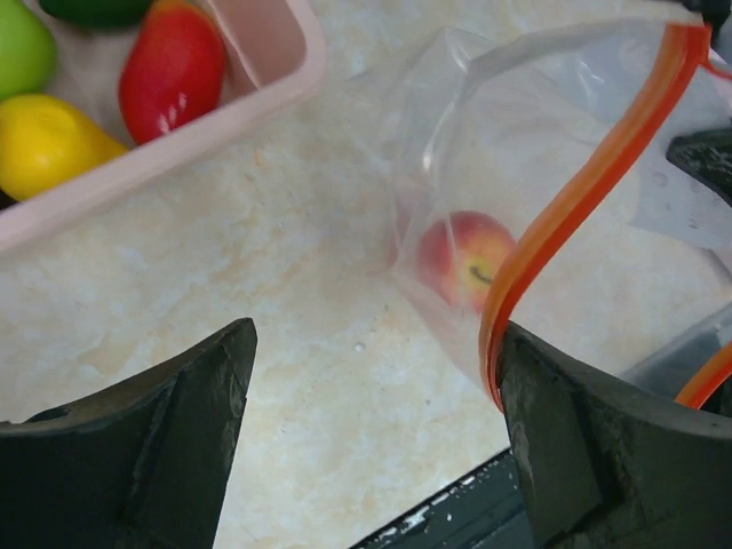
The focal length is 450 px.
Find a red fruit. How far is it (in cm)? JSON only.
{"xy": [172, 82], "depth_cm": 29.9}
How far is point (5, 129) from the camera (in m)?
0.258
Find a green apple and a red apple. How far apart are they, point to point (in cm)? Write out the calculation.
Green apple: at (29, 54), depth ≈ 27.2 cm
Red apple: at (463, 248), depth ≈ 43.9 cm
Gap in the image plane ≈ 32.0 cm
Depth gap = 43.9 − 27.2 = 16.7 cm
Distance = √(gap in the image plane² + depth gap²) = √(32.0² + 16.7²) = 36.1 cm
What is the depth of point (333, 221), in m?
0.399
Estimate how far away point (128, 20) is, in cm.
31.5
